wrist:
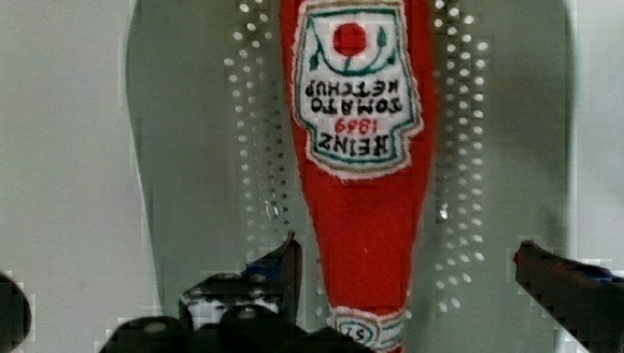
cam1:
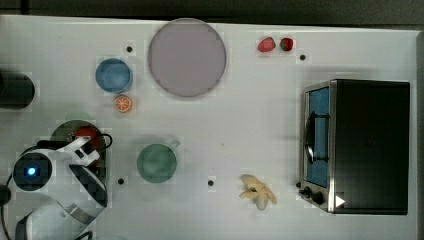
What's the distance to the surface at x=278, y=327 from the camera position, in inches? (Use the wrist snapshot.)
3.8 inches
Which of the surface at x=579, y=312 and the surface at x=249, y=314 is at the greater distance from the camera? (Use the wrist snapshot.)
the surface at x=579, y=312
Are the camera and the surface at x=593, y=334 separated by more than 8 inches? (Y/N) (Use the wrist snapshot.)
N
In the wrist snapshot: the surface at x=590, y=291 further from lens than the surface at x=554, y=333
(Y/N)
N
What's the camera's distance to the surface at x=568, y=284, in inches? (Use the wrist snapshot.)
5.4 inches
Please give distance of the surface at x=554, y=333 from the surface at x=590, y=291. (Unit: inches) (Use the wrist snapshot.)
4.2 inches
